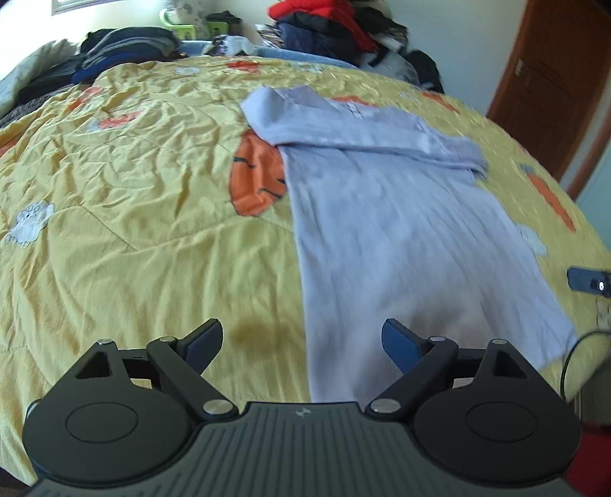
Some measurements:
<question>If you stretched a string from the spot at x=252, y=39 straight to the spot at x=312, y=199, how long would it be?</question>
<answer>262.6cm</answer>
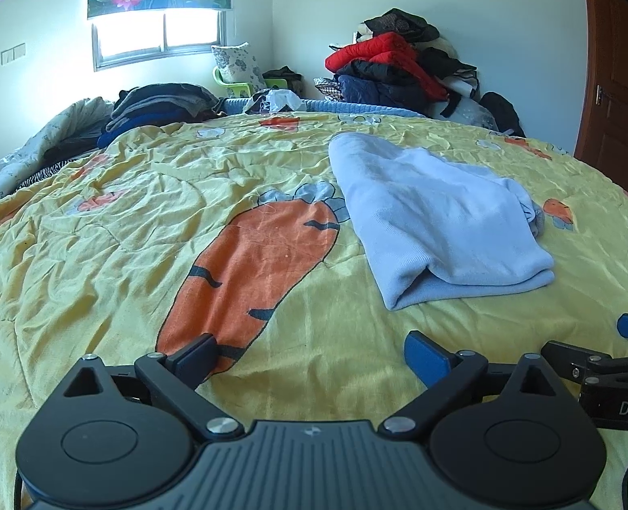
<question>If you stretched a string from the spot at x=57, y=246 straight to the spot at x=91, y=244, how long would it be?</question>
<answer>5.3cm</answer>
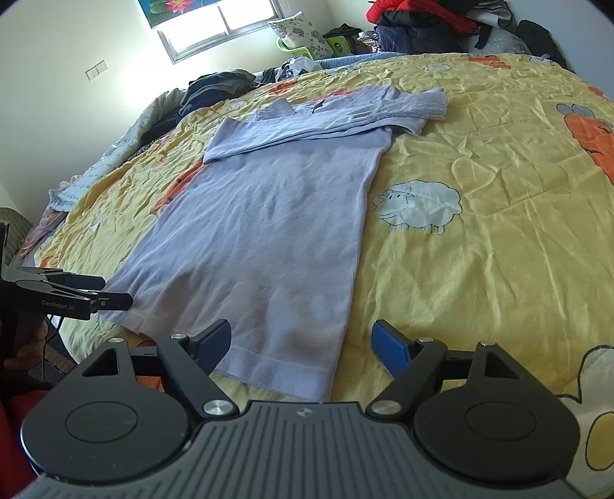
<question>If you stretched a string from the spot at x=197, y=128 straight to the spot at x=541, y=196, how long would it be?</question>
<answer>78.6cm</answer>
